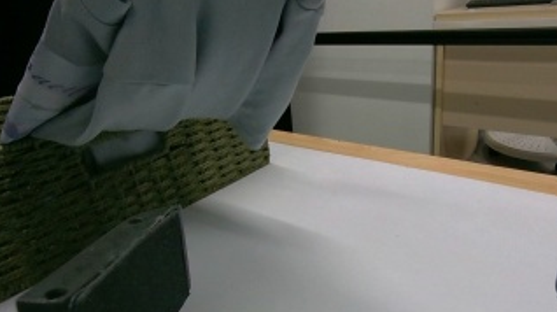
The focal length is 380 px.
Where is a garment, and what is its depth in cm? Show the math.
Position in the image: (163, 56)
Endpoints: (30, 60), (301, 65)
Span in the image = √((301 - 30)² + (65 - 60)²) = 271 px
Actual span ≈ 16.6 cm
Distance from the camera = focal length × actual span / span in the image = 380 × 16.6 / 271 = 23.3 cm
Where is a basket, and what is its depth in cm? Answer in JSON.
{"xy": [44, 205], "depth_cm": 32.8}
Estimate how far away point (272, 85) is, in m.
0.28
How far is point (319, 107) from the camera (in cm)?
169.1
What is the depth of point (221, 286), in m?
0.31
